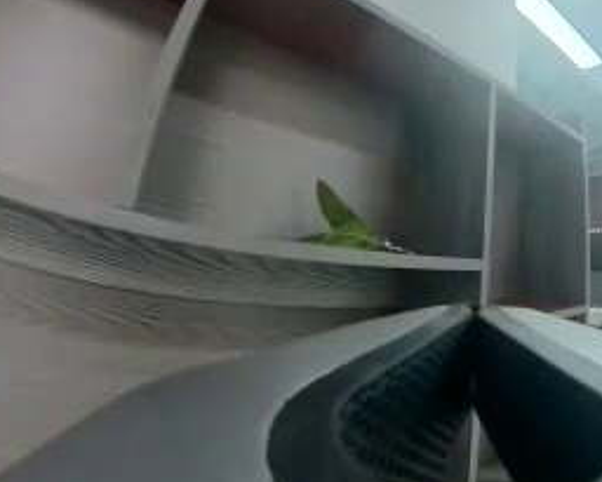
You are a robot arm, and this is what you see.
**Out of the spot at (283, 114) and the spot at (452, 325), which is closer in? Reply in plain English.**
Between the spot at (283, 114) and the spot at (452, 325), the one that comes first in depth is the spot at (452, 325).

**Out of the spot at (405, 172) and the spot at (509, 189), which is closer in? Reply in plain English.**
Between the spot at (405, 172) and the spot at (509, 189), the one that comes first in depth is the spot at (405, 172).

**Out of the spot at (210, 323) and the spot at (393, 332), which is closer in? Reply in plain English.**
Between the spot at (210, 323) and the spot at (393, 332), the one that comes first in depth is the spot at (393, 332).

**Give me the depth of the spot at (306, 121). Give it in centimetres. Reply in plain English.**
The z-distance from the camera to the spot at (306, 121) is 39.6 cm.

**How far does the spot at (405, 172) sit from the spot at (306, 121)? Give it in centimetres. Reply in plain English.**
Measured point to point, the spot at (306, 121) and the spot at (405, 172) are 14.6 cm apart.

